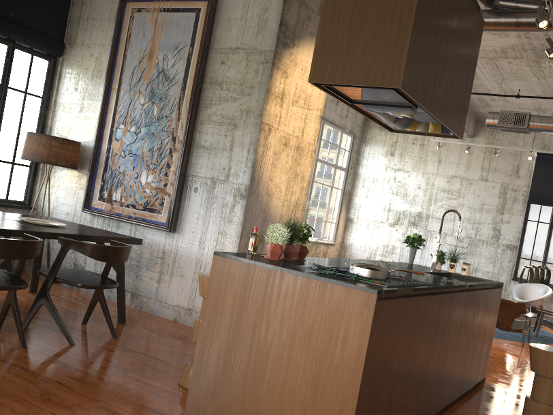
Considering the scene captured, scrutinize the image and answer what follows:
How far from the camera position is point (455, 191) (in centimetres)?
1715

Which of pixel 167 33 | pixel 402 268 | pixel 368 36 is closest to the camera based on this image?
pixel 368 36

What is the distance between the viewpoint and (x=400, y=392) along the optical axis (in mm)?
4344

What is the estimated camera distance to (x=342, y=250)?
61.5 feet

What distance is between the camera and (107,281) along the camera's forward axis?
20.7 ft

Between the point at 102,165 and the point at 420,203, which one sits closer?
the point at 102,165

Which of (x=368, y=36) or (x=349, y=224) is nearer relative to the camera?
(x=368, y=36)

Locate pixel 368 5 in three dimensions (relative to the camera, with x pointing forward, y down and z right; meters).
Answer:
(3.90, -1.30, 0.60)

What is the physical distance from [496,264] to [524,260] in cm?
73

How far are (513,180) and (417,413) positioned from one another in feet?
42.5

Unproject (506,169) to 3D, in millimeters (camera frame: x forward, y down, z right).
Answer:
(16510, -1053, 6347)

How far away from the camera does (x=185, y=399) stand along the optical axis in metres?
4.82

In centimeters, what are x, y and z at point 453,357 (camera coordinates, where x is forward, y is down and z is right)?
(565, 142, 168)

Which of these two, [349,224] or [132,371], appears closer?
[132,371]

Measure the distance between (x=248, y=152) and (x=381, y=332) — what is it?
4003mm

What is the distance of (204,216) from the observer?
25.0 ft

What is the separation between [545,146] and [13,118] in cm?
1317

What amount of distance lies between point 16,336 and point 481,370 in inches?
199

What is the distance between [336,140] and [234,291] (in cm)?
1379

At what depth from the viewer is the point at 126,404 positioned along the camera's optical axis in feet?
14.7

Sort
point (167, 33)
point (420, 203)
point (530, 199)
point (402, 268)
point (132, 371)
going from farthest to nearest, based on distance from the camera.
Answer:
point (420, 203)
point (530, 199)
point (167, 33)
point (402, 268)
point (132, 371)

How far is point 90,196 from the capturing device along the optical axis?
857cm

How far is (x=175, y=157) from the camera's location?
787 cm
